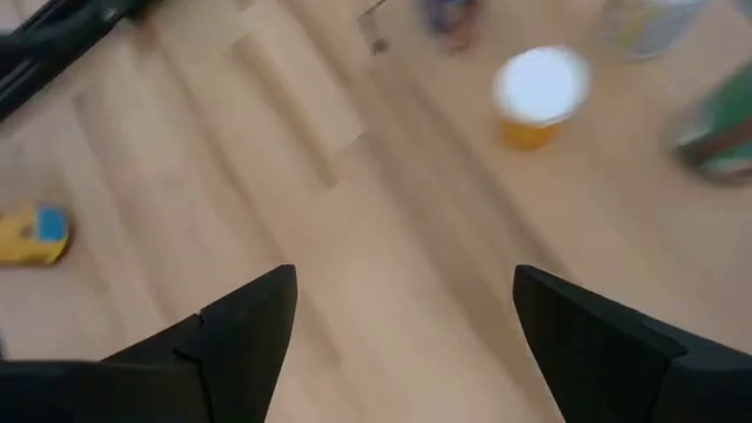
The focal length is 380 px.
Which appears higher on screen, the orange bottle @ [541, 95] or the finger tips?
The orange bottle @ [541, 95]
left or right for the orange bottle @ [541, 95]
right
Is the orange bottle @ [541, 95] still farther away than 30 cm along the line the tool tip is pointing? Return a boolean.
False
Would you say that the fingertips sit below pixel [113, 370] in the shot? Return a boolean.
False
